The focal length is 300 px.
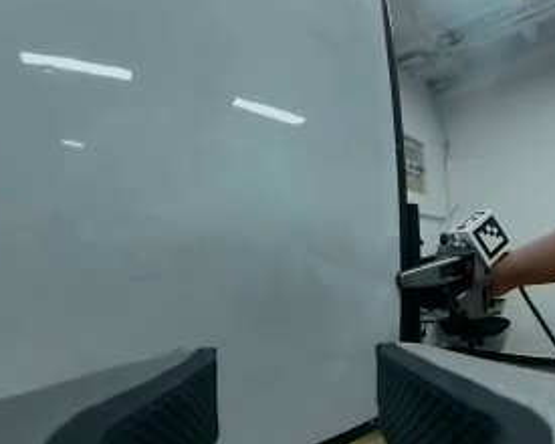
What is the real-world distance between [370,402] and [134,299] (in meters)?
0.345

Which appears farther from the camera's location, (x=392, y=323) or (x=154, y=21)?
(x=392, y=323)

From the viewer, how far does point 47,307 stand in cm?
19.9

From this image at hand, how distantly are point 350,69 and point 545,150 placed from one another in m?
3.194

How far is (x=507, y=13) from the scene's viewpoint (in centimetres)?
191.9

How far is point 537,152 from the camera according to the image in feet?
7.878

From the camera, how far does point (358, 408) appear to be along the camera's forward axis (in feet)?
1.242

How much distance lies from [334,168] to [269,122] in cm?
10.6

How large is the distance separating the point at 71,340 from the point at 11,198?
0.113m

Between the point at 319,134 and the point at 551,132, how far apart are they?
3329 mm

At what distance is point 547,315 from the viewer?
223.1 cm

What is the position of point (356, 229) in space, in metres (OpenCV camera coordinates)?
(0.105, 0.010, 0.401)

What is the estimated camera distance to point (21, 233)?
0.611ft

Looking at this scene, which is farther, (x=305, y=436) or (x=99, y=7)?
(x=305, y=436)

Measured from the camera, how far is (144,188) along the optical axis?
0.874 ft

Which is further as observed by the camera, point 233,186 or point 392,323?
point 392,323

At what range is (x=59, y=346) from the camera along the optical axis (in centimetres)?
18.3

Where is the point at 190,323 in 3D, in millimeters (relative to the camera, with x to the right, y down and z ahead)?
(-78, 92, 267)

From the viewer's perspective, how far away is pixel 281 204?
0.343 m

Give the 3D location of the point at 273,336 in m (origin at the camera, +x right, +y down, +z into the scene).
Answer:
(-0.005, 0.125, 0.325)

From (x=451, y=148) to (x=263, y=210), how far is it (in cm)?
362.1
